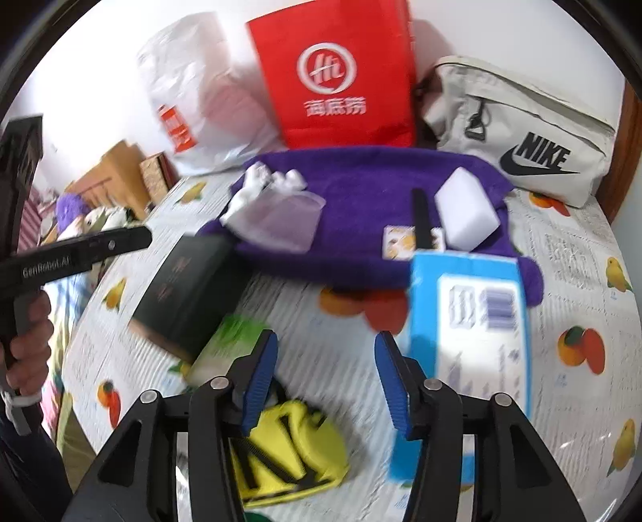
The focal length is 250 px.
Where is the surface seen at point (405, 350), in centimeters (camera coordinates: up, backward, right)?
(-6.3, -18.9, 6.5)

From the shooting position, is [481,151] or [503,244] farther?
[481,151]

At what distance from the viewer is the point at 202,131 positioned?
1.067 ft

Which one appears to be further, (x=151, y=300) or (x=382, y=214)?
(x=382, y=214)

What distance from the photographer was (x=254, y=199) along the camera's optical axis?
278 mm

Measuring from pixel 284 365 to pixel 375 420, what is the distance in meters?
0.089

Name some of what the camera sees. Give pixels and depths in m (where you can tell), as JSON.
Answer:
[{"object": "sheer mesh pouch", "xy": [287, 225]}, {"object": "blue box", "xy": [470, 321], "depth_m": 0.133}, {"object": "yellow cap", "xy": [289, 454], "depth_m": 0.139}, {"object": "white sponge", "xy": [466, 217], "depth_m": 0.195}, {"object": "white glove", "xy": [253, 189], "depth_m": 0.288}, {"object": "purple towel", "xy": [361, 193], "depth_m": 0.307}]

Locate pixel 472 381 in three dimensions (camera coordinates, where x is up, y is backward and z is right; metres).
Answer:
(-0.062, -0.113, 0.083)

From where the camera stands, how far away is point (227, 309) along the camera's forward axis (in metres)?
0.222

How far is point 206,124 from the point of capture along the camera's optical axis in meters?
0.315

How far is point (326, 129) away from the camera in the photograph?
1.149 feet

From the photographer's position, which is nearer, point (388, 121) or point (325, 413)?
point (325, 413)

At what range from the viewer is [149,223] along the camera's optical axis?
39.2 cm

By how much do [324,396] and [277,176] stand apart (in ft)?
0.916

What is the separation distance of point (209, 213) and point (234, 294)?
19.7cm

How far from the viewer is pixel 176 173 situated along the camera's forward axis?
70.9 cm

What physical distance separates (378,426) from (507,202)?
31.9cm

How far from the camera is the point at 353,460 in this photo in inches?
5.65
